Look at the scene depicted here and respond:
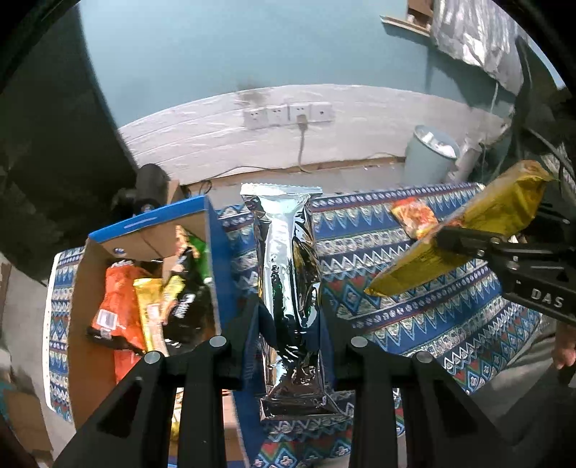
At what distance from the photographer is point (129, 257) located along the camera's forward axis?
313 millimetres

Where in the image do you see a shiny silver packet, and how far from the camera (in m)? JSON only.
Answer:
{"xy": [286, 274], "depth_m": 0.106}

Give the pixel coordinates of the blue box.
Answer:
(216, 259)

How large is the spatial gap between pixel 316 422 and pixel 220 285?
0.643 feet

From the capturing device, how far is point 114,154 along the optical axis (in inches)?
22.97

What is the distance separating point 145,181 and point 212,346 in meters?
0.852

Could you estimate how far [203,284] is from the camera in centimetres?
22.1

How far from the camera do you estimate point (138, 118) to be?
23.15 inches

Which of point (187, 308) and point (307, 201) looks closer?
point (307, 201)

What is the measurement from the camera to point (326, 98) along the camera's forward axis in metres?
0.693

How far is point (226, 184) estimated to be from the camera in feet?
3.091

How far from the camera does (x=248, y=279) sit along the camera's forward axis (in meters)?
0.307

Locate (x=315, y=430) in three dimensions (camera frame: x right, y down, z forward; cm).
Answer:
(3.3, 21.8, 18.6)

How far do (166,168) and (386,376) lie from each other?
100.0cm

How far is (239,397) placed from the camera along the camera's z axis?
0.154 metres

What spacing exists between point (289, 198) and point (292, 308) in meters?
0.059

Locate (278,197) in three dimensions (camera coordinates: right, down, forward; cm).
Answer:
(-0.5, -2.5, 12.2)

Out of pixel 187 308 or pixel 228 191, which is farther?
pixel 228 191

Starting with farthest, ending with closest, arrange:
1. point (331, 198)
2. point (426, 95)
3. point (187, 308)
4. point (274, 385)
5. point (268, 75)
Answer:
point (426, 95) → point (268, 75) → point (331, 198) → point (187, 308) → point (274, 385)
